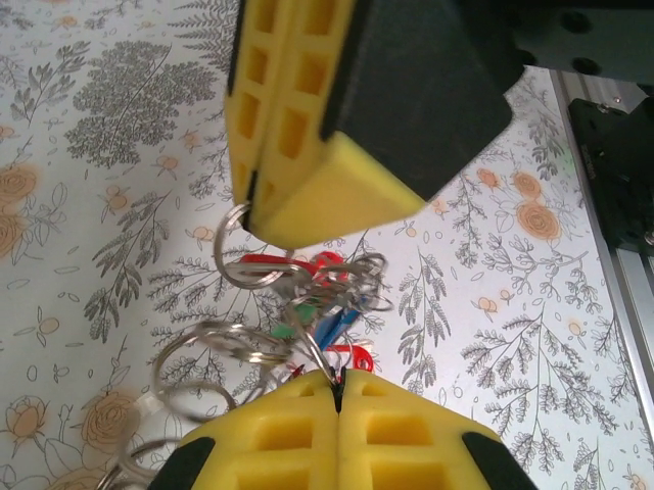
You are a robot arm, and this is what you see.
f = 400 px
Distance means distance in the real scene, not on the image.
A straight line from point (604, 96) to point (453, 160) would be 51 cm long.
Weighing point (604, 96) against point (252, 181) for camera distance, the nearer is point (252, 181).
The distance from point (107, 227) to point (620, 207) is 41 cm.
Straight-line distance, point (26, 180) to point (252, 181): 25 cm.
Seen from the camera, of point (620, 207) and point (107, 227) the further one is point (620, 207).
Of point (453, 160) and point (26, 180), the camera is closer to point (453, 160).
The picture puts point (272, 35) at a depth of 9 cm.
